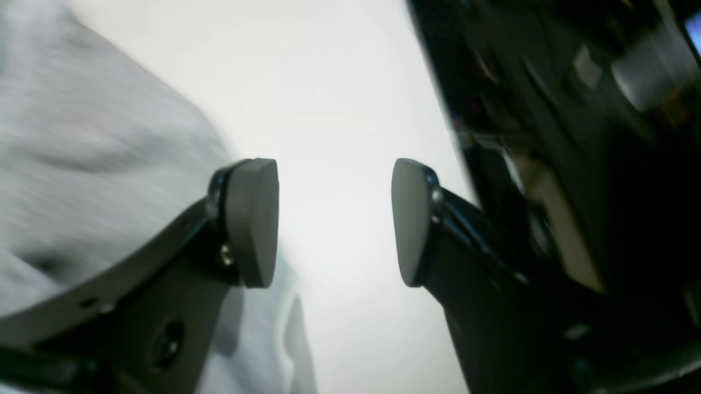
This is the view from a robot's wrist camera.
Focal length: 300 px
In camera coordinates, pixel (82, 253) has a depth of 7.1 inches.
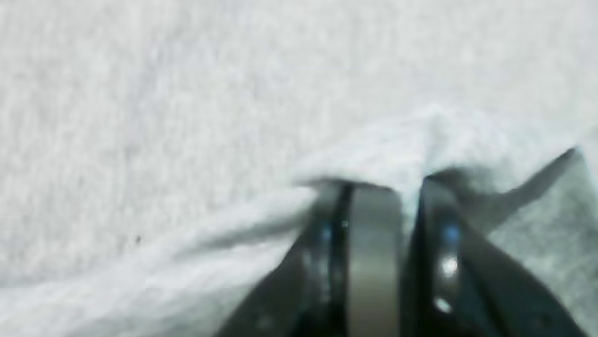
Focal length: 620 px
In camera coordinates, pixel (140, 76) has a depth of 8.0 inches.
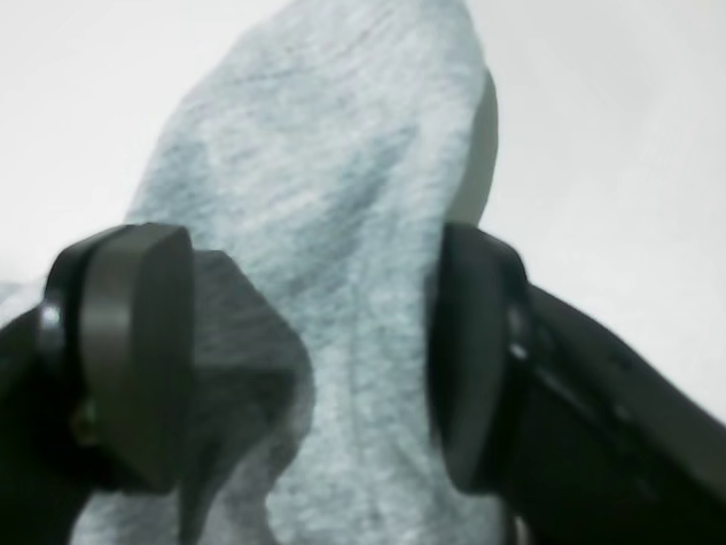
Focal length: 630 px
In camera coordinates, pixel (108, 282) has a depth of 3.1 inches.
